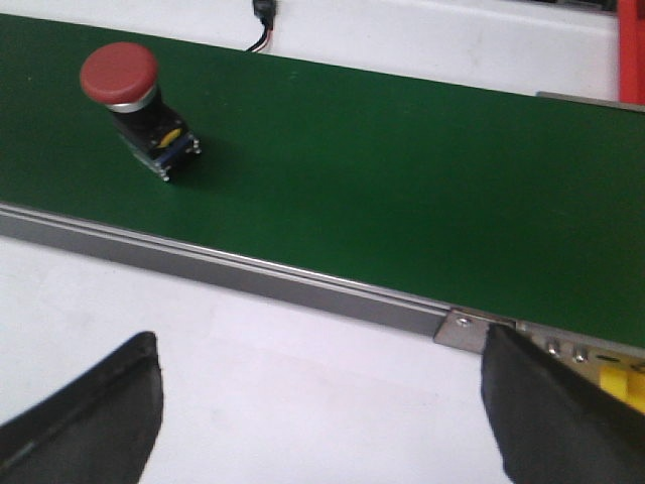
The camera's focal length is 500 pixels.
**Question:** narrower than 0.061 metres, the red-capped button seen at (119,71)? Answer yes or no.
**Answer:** Yes

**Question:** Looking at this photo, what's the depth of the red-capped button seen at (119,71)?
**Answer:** Looks like 0.227 metres.

